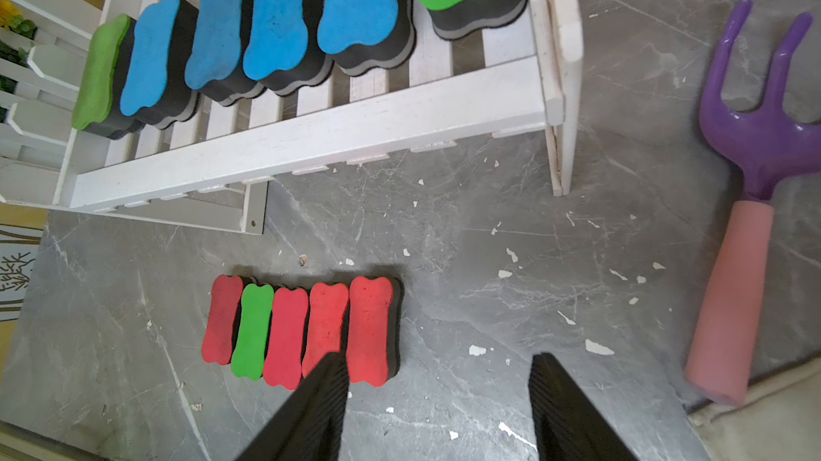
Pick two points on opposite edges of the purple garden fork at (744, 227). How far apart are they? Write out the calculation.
Physical span ≈ 21.2 cm
Edge pixels: (698, 391), (805, 13)
Span in the image = √((805 − 698)² + (391 − 13)²) = 393 px
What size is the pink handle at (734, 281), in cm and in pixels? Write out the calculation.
Physical span ≈ 10.3 cm
Edge pixels: (712, 399), (750, 201)
Span in the image = √((750 − 712)² + (399 − 201)²) = 202 px
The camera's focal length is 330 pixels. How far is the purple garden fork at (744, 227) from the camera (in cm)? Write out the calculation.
Depth = focal length × physical span / span in the image = 330 × 21.2 / 393 = 17.8 cm
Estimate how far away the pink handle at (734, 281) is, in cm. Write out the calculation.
Depth = focal length × physical span / span in the image = 330 × 10.3 / 202 = 16.8 cm
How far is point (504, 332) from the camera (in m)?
0.23
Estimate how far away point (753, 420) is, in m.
0.17
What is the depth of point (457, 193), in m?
0.27
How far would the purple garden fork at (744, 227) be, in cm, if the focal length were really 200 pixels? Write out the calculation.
Depth = focal length × physical span / span in the image = 200 × 21.2 / 393 = 10.8 cm
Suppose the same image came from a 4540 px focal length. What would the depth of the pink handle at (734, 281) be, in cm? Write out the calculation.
Depth = focal length × physical span / span in the image = 4540 × 10.3 / 202 = 231.5 cm
